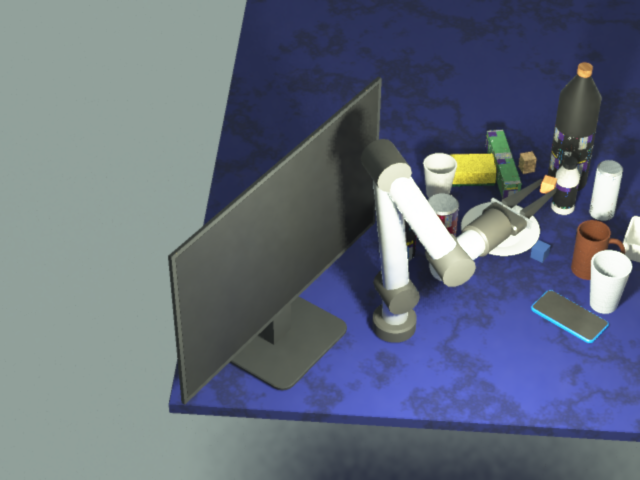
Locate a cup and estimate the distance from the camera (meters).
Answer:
(439, 173), 3.203 meters

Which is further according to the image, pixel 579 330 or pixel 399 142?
pixel 399 142

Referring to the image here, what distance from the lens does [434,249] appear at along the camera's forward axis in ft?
8.597

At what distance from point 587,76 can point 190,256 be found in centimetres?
104.5

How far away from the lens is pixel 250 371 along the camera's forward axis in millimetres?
2816

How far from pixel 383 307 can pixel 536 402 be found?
0.349 meters

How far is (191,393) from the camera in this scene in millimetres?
2641

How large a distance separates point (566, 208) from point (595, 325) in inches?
13.28

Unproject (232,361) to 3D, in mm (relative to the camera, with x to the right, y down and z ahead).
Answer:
(-171, 237, 2835)

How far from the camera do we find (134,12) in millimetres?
5328

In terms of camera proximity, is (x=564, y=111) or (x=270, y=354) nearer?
(x=270, y=354)

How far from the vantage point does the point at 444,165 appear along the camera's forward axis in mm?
3187

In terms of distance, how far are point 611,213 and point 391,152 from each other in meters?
0.756

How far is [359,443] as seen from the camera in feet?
12.767

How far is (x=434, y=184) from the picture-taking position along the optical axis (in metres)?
3.151

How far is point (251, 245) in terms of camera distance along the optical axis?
259.0cm

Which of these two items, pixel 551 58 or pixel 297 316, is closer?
pixel 297 316

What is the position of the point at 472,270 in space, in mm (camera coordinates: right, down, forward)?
(277, 55, 2637)
